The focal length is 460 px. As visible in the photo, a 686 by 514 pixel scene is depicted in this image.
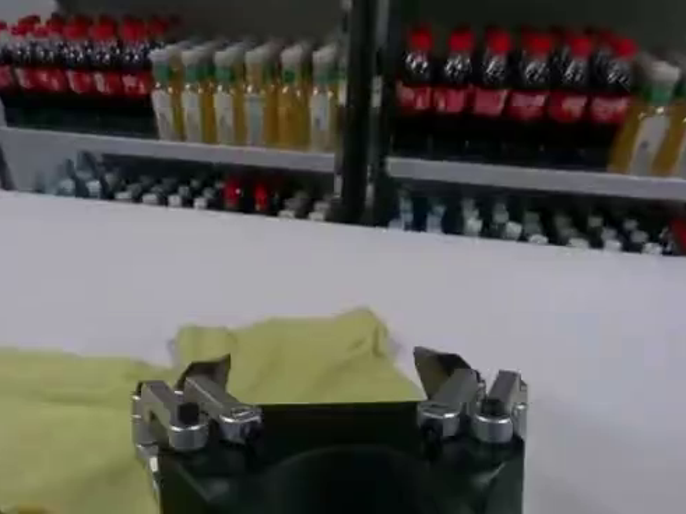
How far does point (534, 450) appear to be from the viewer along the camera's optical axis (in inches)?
10.28

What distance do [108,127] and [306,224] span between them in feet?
2.638

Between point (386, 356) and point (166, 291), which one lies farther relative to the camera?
point (166, 291)

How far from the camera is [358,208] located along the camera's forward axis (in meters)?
0.939

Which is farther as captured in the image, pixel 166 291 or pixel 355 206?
pixel 355 206

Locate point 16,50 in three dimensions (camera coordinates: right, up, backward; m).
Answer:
(-0.751, 0.473, -1.016)

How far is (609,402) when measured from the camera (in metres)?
0.297

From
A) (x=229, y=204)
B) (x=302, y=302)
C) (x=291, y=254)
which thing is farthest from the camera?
(x=229, y=204)

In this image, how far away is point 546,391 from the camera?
0.303 metres

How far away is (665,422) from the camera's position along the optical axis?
286 millimetres

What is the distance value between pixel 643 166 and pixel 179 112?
0.955 m

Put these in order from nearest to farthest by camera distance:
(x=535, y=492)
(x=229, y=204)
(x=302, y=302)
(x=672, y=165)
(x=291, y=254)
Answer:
(x=535, y=492) → (x=302, y=302) → (x=291, y=254) → (x=672, y=165) → (x=229, y=204)

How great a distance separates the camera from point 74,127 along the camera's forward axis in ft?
3.506

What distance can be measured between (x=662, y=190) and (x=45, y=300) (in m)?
1.010

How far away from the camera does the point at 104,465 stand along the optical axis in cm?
23.3

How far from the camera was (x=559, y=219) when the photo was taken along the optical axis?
1.081 m

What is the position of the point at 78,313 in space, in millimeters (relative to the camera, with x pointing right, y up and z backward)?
(-205, -44, -344)

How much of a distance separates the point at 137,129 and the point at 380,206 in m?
0.595

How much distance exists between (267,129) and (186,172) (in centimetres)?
38.6

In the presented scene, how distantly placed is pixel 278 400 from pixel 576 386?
7.62 inches

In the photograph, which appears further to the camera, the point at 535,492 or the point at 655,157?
the point at 655,157

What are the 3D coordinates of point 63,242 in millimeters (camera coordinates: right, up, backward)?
(-280, 15, -445)

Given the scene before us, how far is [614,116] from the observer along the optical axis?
88.8cm
